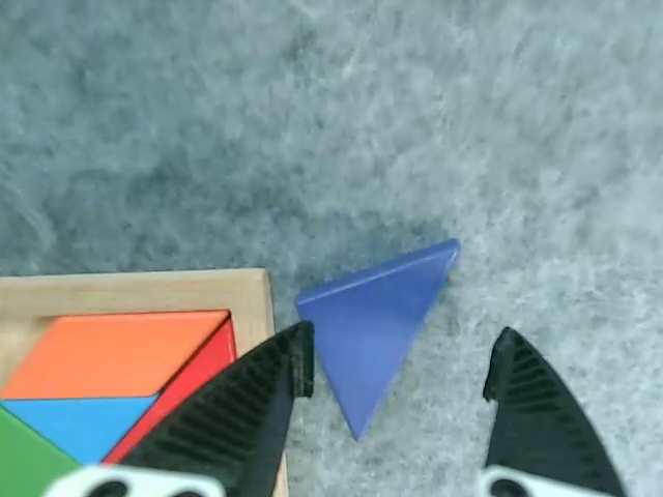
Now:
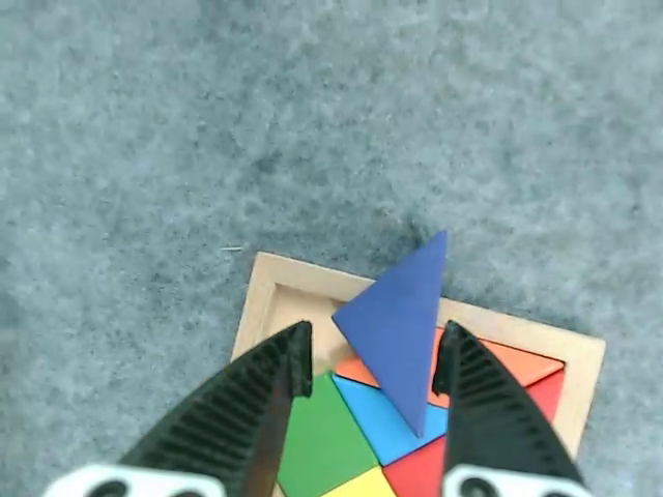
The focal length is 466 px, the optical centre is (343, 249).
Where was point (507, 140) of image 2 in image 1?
[80, 51]
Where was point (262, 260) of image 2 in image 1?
out of view
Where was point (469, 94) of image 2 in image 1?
[14, 2]
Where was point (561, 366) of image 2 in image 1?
[226, 314]
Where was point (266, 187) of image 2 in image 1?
out of view
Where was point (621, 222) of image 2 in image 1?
[246, 121]
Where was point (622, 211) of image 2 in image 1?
[243, 107]
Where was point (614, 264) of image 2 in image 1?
[256, 175]
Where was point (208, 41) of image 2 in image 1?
out of view
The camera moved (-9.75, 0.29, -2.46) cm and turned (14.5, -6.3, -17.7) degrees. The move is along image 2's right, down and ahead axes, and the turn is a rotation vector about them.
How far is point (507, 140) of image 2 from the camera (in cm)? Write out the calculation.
In image 1: (80, 51)
Lens distortion: small
Without the rotation = (80, 51) rotated by (-14.5, 6.3, 17.7) degrees = (207, 130)
Shift in x = 207 - 507 = -300 px
Pixels from centre = 207 - 343 = -136 px
Depth = (focal length * move right - pixels from centre * move ahead) / shift = (466 * (-9.75) - (-136) * (-2.46)) / (-300) = (-4543.5 - 334.56) / (-300) = -4878.06 / (-300) = 16.3 cm
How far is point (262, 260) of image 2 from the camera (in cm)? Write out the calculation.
In image 1: out of view, so can't triangulate
Estimated depth: about 17.2 cm
